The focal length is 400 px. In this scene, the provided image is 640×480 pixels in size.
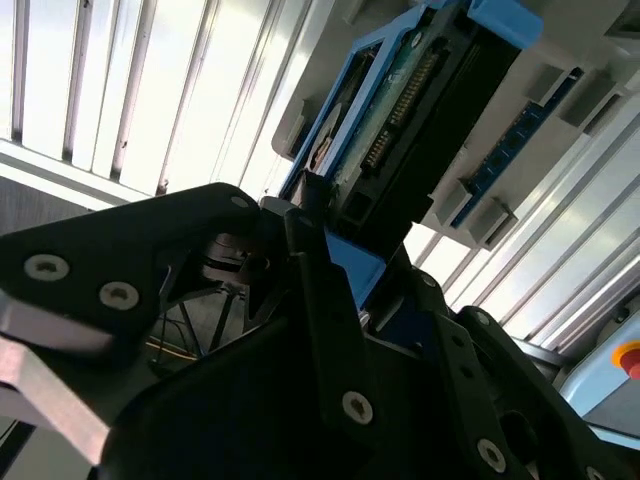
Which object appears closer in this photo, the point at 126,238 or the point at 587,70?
the point at 126,238

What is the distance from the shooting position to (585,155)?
1.041 ft

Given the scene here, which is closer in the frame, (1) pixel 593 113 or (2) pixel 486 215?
(1) pixel 593 113

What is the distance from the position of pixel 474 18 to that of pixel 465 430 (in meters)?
0.10

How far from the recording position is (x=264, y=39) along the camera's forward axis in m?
0.28

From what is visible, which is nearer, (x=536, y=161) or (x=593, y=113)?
(x=593, y=113)

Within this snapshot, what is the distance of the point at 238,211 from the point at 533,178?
0.964 ft

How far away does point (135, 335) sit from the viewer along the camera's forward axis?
6.4cm

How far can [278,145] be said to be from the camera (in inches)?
12.19

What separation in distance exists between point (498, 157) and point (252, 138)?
0.19 metres

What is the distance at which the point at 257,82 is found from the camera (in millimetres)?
296

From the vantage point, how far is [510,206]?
33.4cm

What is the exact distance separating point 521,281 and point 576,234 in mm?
65

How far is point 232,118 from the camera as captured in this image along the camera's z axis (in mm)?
310

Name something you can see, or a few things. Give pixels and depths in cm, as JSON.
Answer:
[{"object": "disk", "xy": [400, 120], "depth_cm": 11.7}]

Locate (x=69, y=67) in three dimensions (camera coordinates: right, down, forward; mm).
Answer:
(-186, -128, 293)

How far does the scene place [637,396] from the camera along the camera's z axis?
1.357 feet

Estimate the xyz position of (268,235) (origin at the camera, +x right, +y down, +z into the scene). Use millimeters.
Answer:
(-14, -1, 112)
